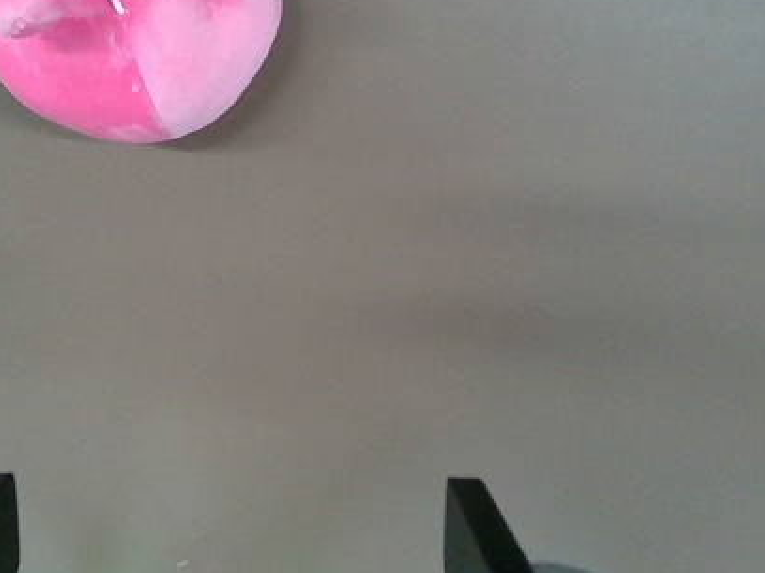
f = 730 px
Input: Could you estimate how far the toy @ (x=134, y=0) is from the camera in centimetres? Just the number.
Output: 38.8
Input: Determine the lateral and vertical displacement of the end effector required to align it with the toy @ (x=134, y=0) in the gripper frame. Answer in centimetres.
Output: left by 6.8, up by 15.5
